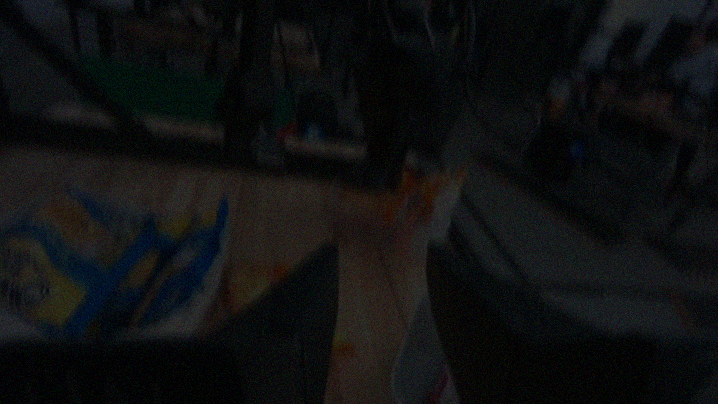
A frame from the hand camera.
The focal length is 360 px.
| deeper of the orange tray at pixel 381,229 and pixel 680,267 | Pixel 680,267. |
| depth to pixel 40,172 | 527 mm. |
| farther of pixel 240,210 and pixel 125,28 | Pixel 125,28. |
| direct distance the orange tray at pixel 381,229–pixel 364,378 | 229 mm. |
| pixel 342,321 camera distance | 426 mm. |
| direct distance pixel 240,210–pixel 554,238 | 2495 mm. |
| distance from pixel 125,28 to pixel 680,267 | 3596 mm. |
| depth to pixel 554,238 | 2512 mm. |
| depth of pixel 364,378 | 370 mm. |
